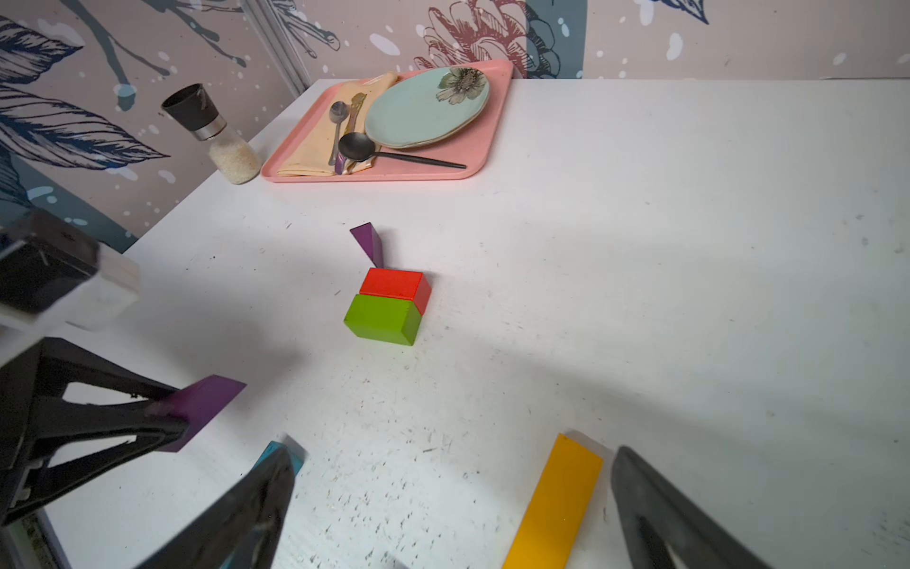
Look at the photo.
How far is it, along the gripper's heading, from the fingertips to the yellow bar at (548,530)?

4.5 cm

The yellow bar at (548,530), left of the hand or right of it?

Right

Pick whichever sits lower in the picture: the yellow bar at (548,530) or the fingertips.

The yellow bar at (548,530)

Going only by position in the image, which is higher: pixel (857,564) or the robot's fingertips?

The robot's fingertips

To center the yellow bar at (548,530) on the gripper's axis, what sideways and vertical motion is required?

5.5 cm right, 11.9 cm down

